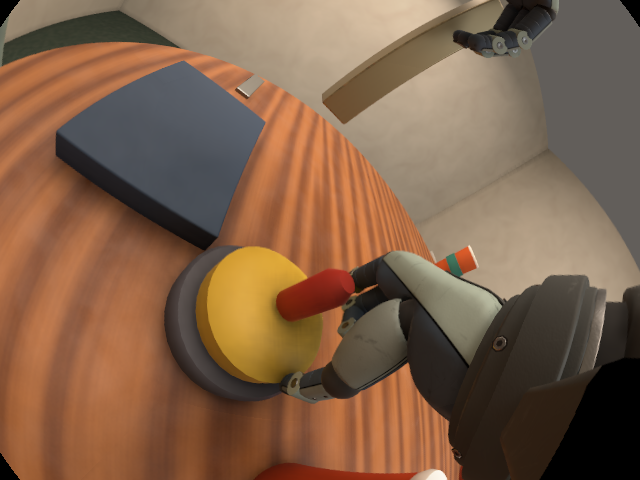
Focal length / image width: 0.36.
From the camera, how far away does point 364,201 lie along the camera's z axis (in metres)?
0.548

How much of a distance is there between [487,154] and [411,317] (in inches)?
132.94

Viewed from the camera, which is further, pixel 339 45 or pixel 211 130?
pixel 339 45

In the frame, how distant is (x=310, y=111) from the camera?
0.582m

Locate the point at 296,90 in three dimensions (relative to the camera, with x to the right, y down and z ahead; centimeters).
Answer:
(-22.9, -145.8, 192.8)

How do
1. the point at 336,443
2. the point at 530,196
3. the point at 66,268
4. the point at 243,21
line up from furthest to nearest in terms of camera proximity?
the point at 530,196 > the point at 243,21 > the point at 336,443 > the point at 66,268

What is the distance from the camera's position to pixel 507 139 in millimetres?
2139

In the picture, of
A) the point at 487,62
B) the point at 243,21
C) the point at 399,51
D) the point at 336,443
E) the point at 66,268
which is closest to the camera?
the point at 66,268

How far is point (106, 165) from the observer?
103 mm

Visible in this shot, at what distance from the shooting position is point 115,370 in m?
0.081

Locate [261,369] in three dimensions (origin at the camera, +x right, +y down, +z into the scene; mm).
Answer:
(-31, 68, 106)

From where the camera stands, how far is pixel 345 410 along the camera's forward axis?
7.87 inches

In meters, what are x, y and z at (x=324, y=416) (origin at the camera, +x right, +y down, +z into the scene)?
(0.004, 0.170, 0.178)

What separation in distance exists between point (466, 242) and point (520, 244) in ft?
2.522

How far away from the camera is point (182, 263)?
152 mm

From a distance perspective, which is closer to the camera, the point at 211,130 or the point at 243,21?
the point at 211,130

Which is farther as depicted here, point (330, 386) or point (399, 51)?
point (399, 51)

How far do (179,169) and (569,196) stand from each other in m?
3.702

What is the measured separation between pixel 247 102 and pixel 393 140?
94.55 inches

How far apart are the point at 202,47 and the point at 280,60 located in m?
0.801

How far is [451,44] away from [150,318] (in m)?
0.303

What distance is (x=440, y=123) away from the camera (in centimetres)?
213.4

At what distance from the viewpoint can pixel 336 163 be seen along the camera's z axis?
0.522 m
